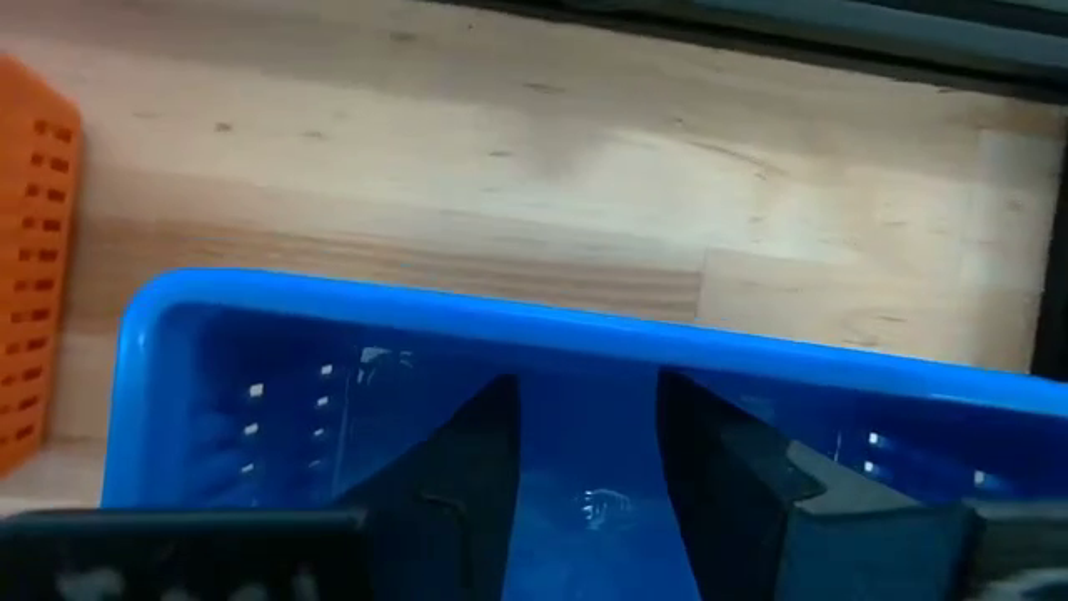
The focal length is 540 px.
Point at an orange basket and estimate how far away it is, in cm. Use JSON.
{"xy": [39, 116], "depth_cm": 11.9}
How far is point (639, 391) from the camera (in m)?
0.14
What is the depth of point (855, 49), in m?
0.15
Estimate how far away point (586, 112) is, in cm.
14.7
